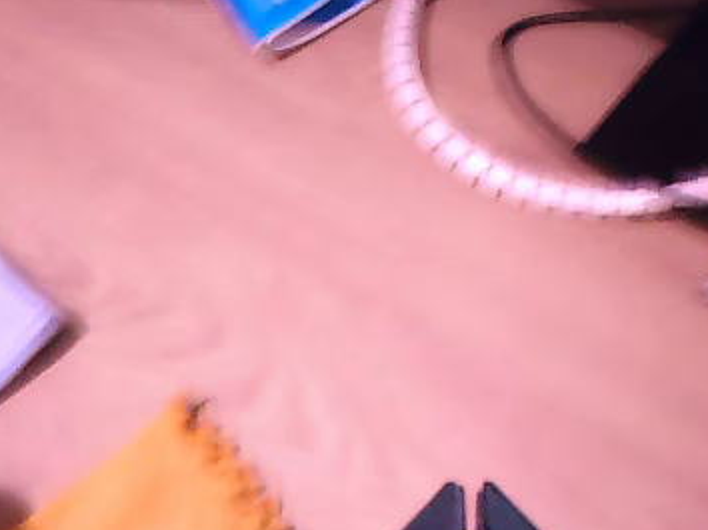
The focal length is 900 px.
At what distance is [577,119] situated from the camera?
411 millimetres

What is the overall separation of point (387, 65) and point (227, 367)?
0.170 metres

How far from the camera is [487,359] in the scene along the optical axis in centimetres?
34.3

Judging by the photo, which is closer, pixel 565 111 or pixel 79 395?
pixel 79 395

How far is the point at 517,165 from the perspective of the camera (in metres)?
0.397

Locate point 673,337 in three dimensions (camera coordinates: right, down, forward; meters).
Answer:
(0.124, 0.028, 0.342)

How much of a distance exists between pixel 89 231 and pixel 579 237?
20.5cm

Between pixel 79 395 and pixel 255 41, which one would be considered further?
pixel 255 41

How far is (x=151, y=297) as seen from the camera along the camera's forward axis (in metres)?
0.373

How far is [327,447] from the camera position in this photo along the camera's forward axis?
0.328m

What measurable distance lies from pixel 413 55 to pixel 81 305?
0.189 m

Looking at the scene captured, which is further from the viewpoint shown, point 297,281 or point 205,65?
point 205,65

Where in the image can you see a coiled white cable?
(599,199)

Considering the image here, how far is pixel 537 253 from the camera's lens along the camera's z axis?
370mm

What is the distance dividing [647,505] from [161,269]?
0.696 ft

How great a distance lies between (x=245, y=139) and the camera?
41.9 centimetres

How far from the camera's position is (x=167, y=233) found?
391 millimetres

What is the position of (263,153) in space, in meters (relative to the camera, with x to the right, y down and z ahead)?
(-0.040, -0.049, 0.413)
